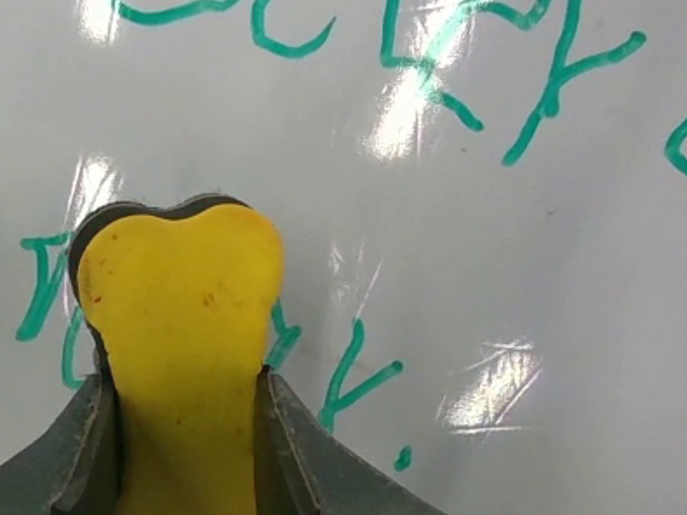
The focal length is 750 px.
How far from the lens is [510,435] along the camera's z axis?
0.218 meters

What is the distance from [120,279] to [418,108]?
10.4 cm

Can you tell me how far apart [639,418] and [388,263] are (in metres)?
0.081

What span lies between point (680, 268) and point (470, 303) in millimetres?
54

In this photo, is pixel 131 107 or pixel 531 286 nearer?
pixel 131 107

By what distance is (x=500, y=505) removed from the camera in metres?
0.221

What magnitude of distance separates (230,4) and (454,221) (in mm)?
80

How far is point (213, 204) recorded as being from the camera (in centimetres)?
13.2

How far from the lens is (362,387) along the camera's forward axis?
211 millimetres

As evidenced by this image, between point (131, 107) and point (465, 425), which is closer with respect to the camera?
point (131, 107)

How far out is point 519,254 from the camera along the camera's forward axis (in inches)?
8.25

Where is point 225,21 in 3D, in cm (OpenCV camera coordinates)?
(-3.0, -5.9, 19.1)

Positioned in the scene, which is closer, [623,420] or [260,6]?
[260,6]

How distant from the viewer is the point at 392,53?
199 mm

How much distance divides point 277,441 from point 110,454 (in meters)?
0.024

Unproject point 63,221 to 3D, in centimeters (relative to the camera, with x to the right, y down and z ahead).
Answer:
(-7.5, -1.0, 19.2)

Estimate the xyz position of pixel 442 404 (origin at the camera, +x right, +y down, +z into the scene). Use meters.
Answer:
(0.026, 0.041, 0.214)

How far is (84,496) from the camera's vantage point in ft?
0.273

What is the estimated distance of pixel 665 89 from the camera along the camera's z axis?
0.688 feet

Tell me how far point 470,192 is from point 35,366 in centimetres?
12.7

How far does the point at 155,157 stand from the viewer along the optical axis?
193 mm
